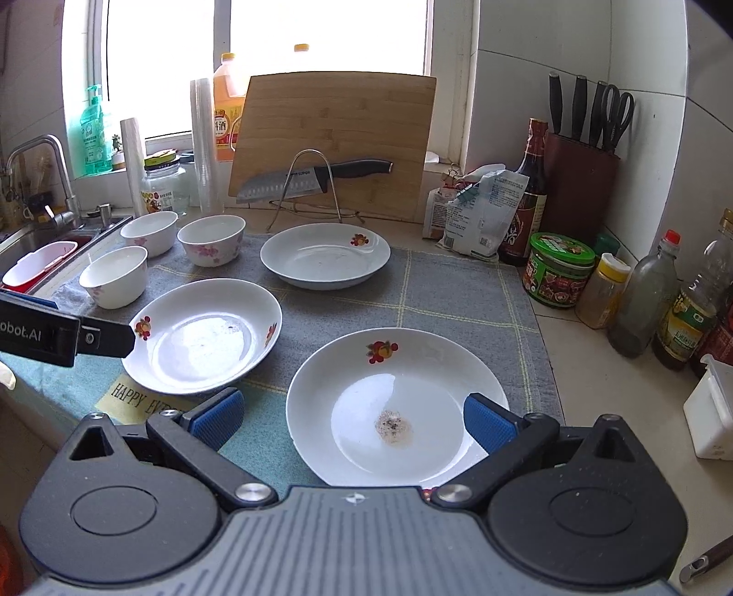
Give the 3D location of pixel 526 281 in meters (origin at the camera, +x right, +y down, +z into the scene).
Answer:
(0.251, -0.046, 0.461)

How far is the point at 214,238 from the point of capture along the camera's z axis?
1.712ft

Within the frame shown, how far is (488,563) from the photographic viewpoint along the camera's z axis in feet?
0.120

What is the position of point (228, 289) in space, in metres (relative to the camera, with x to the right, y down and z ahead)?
(-0.156, -0.028, 0.392)

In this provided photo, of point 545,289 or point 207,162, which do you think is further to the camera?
point 207,162

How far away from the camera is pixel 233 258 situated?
0.485 m

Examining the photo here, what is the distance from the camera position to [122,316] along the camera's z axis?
378 millimetres

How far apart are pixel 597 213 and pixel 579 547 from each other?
0.575 metres

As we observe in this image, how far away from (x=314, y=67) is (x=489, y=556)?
2.649 ft

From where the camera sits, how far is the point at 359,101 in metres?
0.495

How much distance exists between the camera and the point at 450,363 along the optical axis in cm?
31.3

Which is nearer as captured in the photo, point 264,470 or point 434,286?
point 264,470

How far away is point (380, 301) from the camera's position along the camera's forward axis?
16.74 inches

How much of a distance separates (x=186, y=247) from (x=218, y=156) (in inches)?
12.24

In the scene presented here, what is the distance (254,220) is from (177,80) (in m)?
0.528

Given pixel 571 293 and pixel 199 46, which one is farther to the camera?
pixel 199 46

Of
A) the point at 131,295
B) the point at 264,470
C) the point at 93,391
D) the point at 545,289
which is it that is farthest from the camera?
the point at 545,289

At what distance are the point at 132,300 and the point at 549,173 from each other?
2.141ft

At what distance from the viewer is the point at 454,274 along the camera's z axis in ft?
1.601

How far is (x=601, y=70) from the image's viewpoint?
0.371 m

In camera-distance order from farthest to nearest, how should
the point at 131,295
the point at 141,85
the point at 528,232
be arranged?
the point at 141,85
the point at 528,232
the point at 131,295

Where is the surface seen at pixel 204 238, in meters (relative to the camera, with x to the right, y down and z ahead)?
(-0.252, -0.121, 0.512)

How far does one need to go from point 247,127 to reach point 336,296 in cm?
39.7
